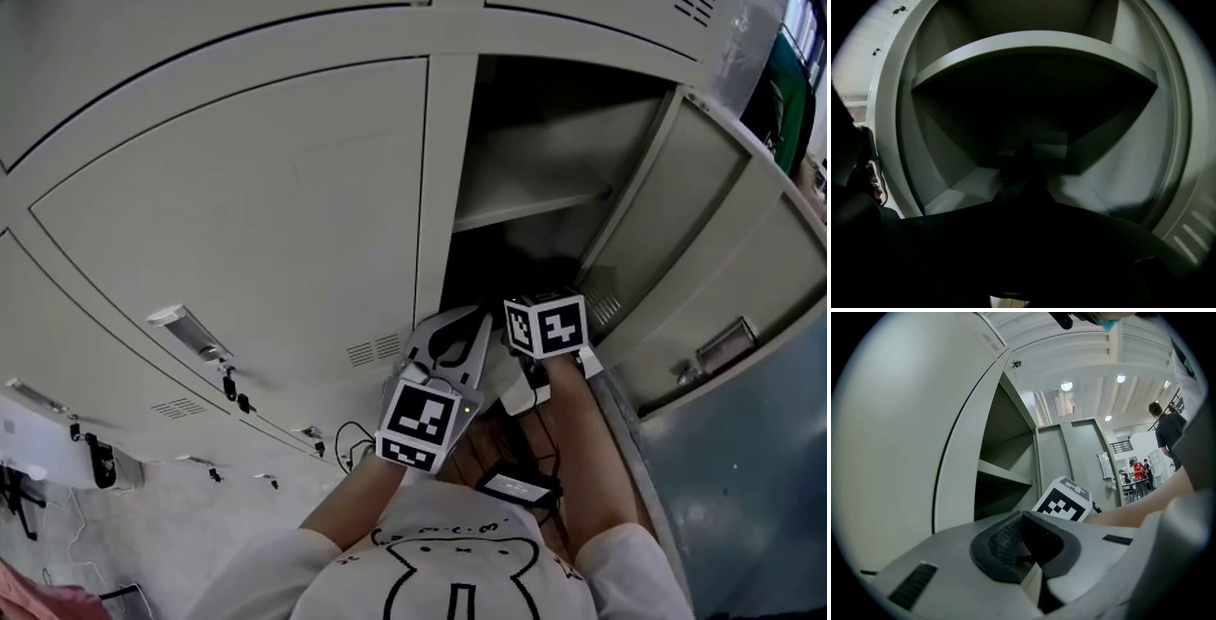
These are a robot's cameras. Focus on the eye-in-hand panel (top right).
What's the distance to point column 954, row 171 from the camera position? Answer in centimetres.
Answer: 19 cm
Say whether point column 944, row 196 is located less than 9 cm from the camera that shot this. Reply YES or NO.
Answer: NO
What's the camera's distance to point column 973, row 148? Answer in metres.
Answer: 0.27 m
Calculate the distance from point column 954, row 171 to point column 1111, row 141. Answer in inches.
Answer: 13 in
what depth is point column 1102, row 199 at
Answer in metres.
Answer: 0.14 m
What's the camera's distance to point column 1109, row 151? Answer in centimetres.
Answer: 14 cm
